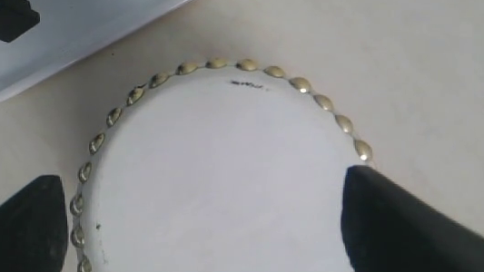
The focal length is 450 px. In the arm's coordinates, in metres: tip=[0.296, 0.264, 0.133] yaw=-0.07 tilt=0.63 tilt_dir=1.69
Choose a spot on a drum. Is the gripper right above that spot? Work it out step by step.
Drum: at (207, 201)
Where the gripper would land: (215, 203)
Gap right in the picture ≈ -0.003 m
Gap up in the picture ≈ 0.001 m
Picture right, in the arm's axes = (cos(yaw), sin(yaw)) = (cos(-0.07), sin(-0.07)) = (0.998, -0.070)
Picture up, in the arm's axes = (-sin(yaw), cos(yaw)) = (0.070, 0.998)
Move = gap right * picture right + gap up * picture up = -0.003 * (0.998, -0.070) + 0.001 * (0.070, 0.998) = (-0.003, 0.001) m
New position = tip + move = (0.296, 0.264) + (-0.003, 0.001) = (0.293, 0.265) m
Length of the move = sqrt((-0.003)^2 + 0.001^2) = 0.003 m
Lined up (within 0.02 m)? 0.003 < 0.02, so yes
